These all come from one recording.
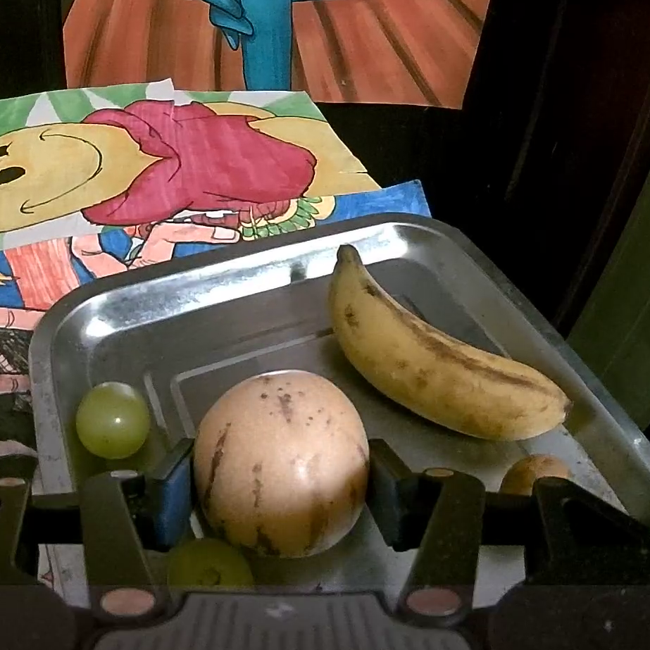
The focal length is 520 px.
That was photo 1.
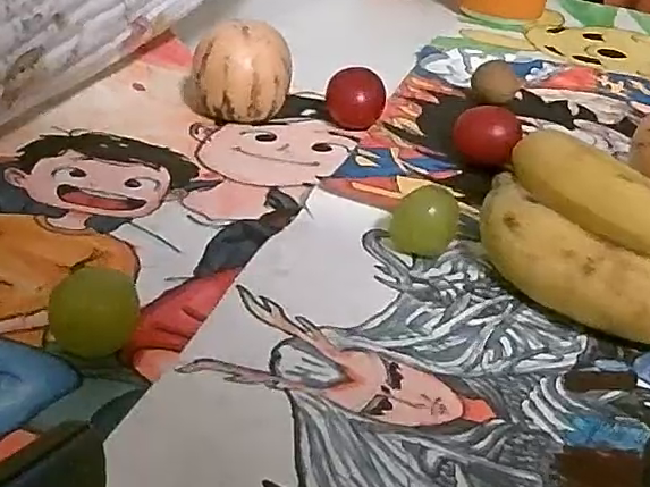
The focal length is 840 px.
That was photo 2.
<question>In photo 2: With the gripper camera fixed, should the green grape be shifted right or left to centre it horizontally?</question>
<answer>left</answer>
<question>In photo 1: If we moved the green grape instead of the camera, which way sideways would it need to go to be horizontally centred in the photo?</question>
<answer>right</answer>
